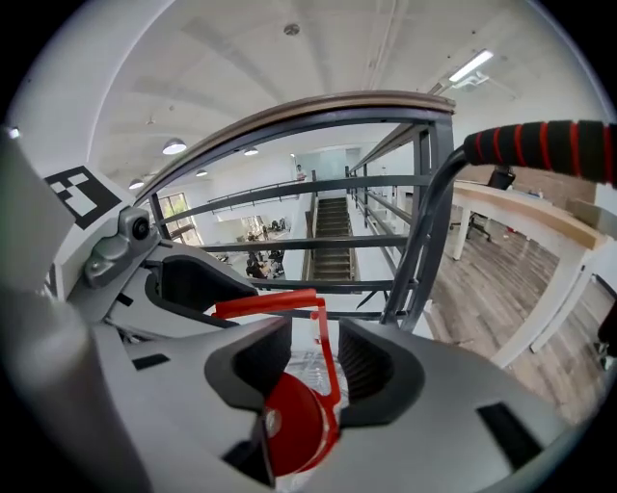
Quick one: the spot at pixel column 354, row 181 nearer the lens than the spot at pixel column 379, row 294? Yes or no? Yes
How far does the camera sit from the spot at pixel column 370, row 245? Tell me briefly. It's about 428 mm away.
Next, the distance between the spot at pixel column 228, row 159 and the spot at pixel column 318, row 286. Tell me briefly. 7755 mm
